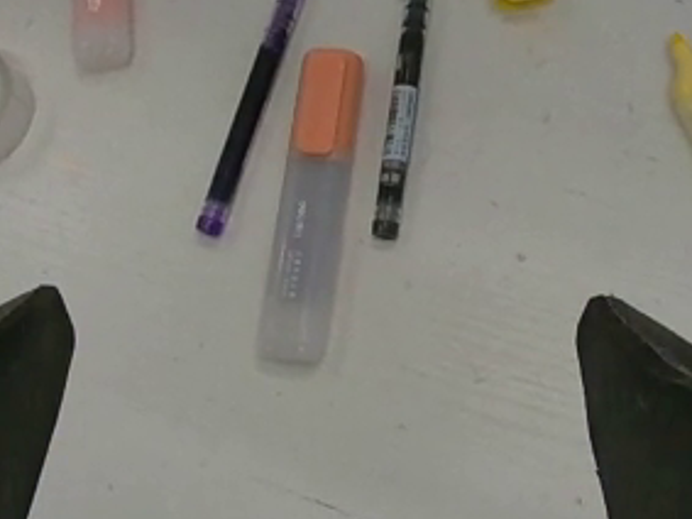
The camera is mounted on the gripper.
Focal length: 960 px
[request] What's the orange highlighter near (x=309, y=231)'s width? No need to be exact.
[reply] Approximately 2 centimeters.
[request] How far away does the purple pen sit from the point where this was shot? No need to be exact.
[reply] The purple pen sits about 37 centimeters away.
